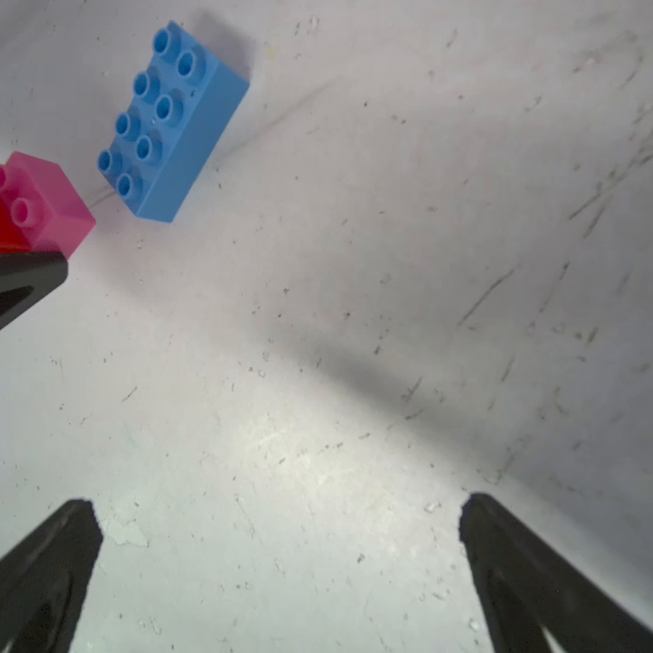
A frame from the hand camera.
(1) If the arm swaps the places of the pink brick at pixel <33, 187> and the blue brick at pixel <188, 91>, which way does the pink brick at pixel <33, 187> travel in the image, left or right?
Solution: right
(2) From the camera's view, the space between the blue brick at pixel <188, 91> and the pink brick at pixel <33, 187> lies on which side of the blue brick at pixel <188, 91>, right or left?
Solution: left
